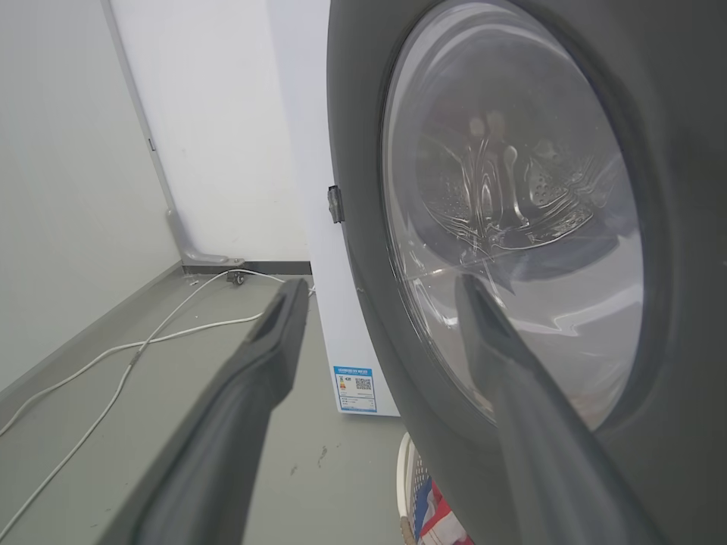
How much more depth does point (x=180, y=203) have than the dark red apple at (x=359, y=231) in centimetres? No dark red apple in view, so I can't say.
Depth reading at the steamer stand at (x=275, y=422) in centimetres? I'd need a view that shows the steamer stand, and this one doesn't.
Give the depth of point (x=291, y=72) relative to the camera. Measure in centimetres. 43.2 centimeters.
Could you tell me how far apart the wall at (x=8, y=190) and point (x=50, y=431) really are in centimetres? Roughly 51.1 centimeters.
Please report the distance between the lens and point (x=76, y=382). Measure in centimetres. That's 94.3 centimeters.
